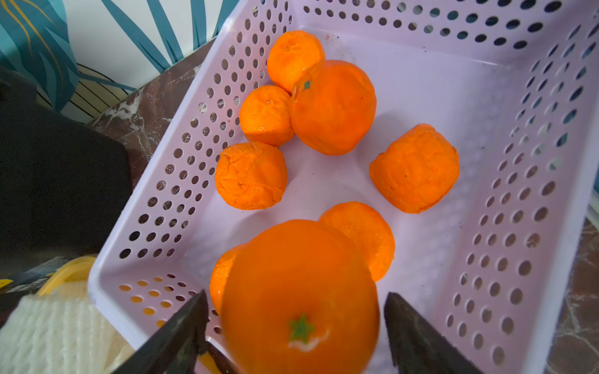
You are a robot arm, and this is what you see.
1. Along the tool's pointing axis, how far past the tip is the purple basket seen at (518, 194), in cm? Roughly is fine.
Around 6 centimetres to go.
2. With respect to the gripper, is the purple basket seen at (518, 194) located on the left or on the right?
The purple basket seen at (518, 194)? right.
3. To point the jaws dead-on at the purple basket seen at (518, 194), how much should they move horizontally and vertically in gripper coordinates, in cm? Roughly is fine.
It's 15 centimetres right and 2 centimetres up.
